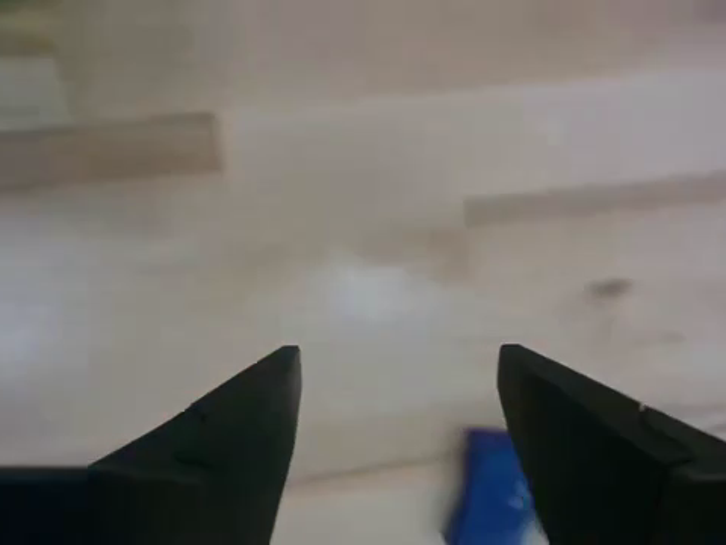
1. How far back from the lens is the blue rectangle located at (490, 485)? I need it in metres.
0.217 m.
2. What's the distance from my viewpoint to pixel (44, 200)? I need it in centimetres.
18.4 cm.
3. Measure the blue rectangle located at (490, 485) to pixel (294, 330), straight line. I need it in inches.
4.4 in.
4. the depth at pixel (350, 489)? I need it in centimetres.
22.8 cm.
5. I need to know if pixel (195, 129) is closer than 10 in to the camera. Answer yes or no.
Yes.
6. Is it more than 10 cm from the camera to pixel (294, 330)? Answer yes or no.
Yes.
